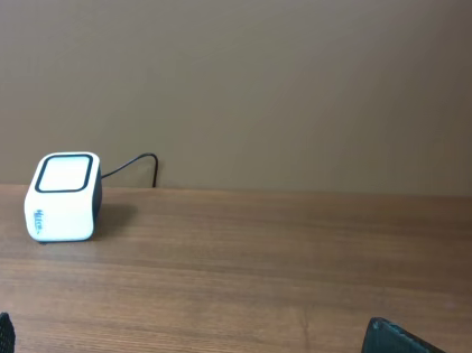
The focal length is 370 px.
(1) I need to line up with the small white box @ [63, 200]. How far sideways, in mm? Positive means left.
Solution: 165
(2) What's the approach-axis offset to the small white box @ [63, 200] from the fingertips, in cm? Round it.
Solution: 36
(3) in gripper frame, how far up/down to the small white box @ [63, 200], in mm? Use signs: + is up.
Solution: -124
